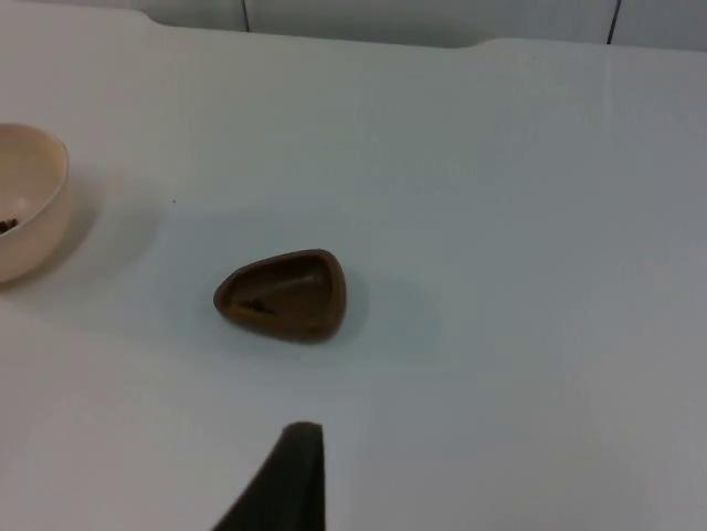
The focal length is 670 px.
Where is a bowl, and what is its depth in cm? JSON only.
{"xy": [25, 154], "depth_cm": 55.0}
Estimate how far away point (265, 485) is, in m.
0.094
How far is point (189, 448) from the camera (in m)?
0.424
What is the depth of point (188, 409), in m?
0.442
